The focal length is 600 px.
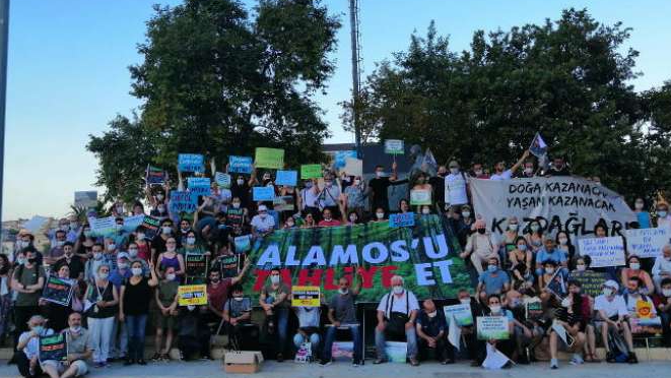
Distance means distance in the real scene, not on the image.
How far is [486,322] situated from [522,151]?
46.8 feet

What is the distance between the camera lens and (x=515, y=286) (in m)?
12.1

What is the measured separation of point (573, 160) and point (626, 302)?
1130 centimetres

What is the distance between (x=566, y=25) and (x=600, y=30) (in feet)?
7.22

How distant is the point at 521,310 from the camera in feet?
36.7

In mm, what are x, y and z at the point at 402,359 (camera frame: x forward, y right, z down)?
(11230, 1247, 3172)

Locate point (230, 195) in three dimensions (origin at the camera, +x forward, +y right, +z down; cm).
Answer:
(1592, -277, 18)

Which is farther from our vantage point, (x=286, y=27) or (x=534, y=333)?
(x=286, y=27)

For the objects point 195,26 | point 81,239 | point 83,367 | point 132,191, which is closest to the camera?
point 83,367

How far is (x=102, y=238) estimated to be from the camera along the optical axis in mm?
13947

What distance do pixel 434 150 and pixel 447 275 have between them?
13036mm

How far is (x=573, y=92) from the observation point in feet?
75.6

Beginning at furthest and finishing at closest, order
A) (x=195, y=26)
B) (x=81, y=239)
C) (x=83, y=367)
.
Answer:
(x=195, y=26)
(x=81, y=239)
(x=83, y=367)

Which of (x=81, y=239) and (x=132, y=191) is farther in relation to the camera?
(x=132, y=191)

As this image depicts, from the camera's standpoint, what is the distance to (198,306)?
38.0 ft

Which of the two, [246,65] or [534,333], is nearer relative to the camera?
[534,333]

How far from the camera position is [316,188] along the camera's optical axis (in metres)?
15.9

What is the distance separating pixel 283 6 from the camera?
77.1 ft

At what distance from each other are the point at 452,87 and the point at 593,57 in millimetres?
6449

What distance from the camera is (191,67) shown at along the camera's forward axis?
21.5 metres

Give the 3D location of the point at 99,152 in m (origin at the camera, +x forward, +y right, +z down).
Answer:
(30.98, -12.21, -1.87)

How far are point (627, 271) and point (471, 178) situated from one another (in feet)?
14.4

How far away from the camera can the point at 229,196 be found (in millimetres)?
15815
